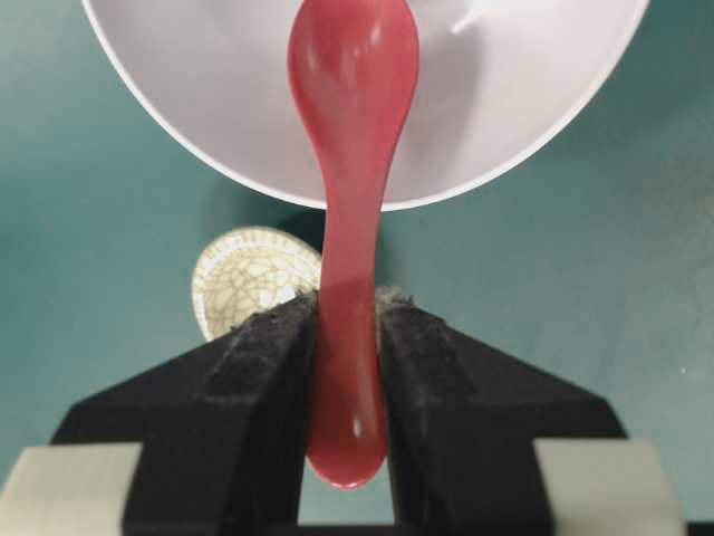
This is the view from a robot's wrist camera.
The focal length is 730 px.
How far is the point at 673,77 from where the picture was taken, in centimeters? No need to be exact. 24 cm.
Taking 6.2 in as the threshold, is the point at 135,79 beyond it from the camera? Yes.
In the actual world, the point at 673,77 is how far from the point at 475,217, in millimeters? 81 mm.
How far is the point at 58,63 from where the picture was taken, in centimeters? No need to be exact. 29 cm.
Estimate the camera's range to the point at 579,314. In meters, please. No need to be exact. 0.28 m.
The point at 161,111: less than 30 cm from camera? Yes.
